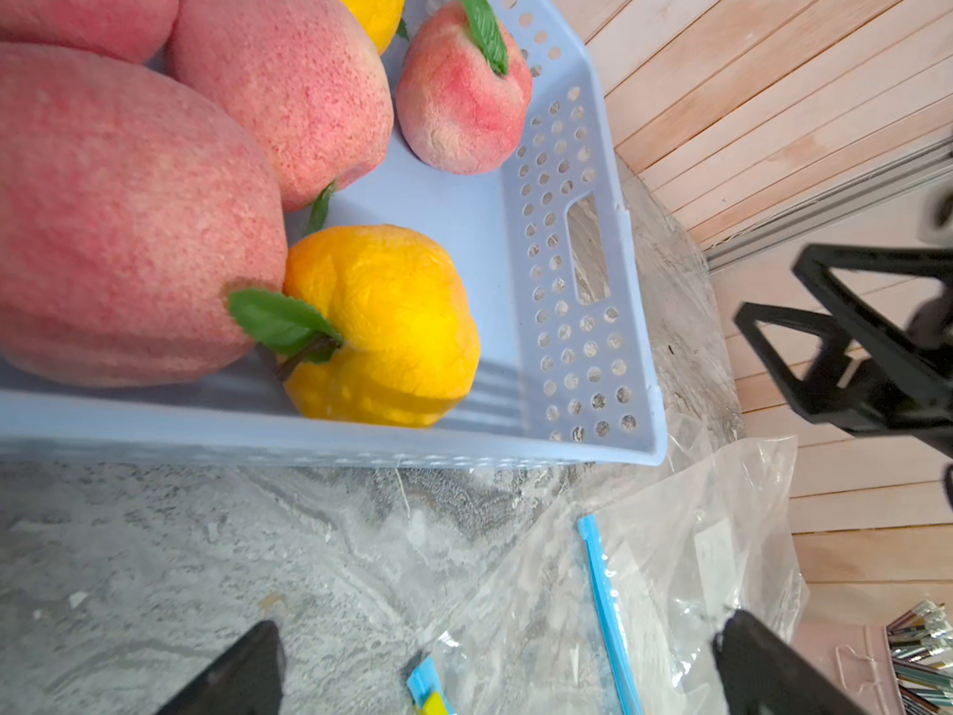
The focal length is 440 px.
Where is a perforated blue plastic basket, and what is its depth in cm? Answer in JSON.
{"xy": [565, 397], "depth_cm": 26.0}
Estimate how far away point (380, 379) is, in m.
0.142
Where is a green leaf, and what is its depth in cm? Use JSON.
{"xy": [278, 319], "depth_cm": 12.2}
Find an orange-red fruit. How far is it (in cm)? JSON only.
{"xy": [124, 212], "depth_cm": 9.1}
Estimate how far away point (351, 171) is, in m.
0.167
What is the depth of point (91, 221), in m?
0.089
